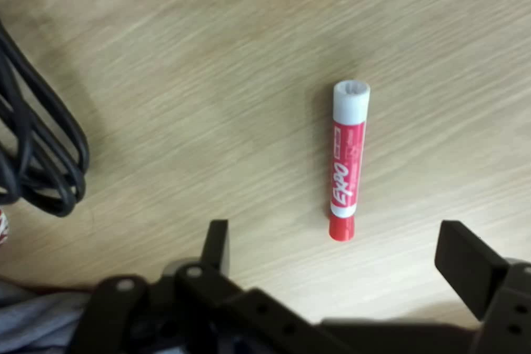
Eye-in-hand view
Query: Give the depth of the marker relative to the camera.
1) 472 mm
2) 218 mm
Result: 2) 218 mm
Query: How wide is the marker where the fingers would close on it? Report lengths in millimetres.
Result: 17 mm
